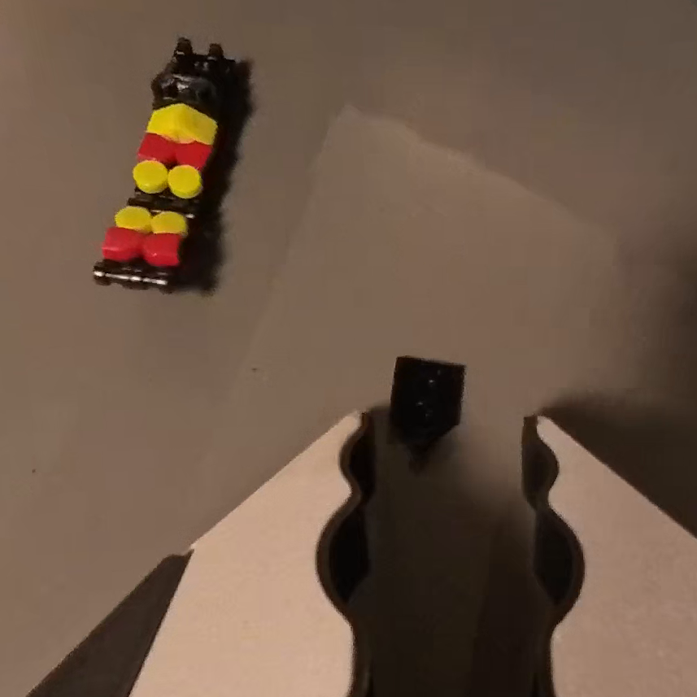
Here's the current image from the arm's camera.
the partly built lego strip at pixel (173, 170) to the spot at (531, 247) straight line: 4 inches
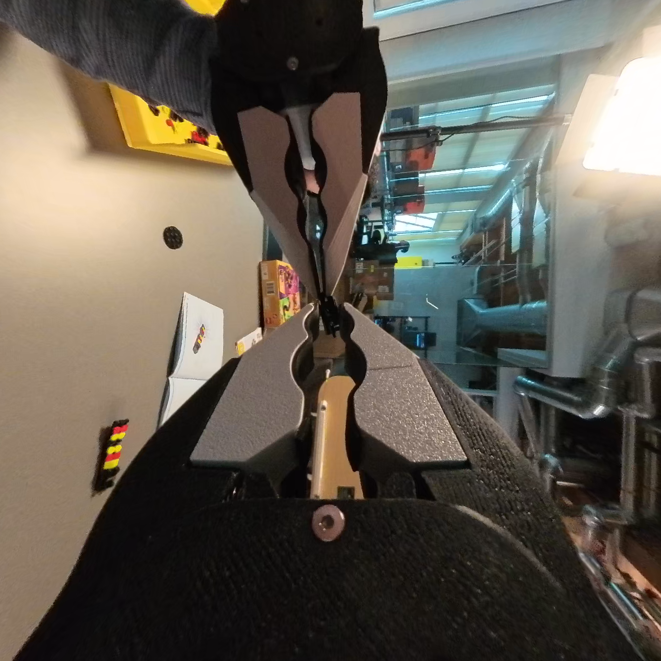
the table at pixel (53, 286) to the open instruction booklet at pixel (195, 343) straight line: 8 inches
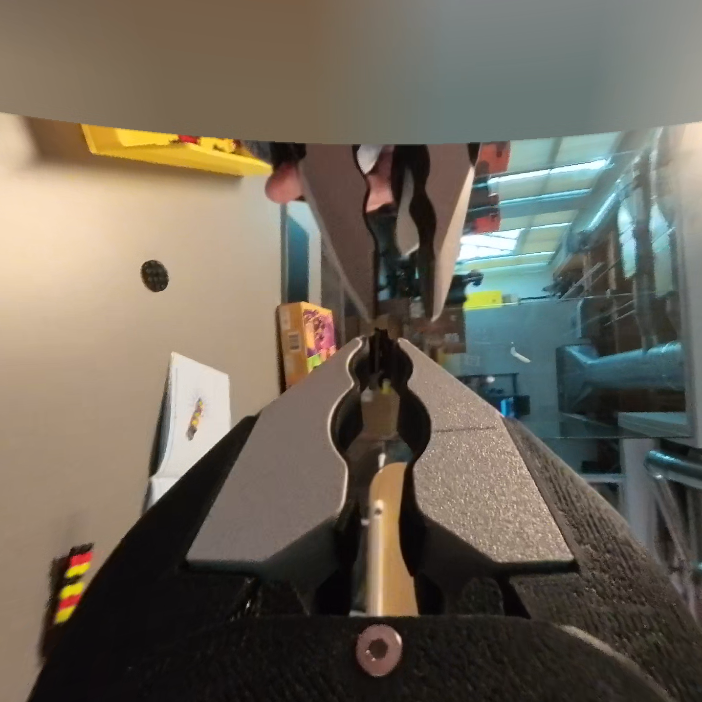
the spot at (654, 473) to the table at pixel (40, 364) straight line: 153 inches
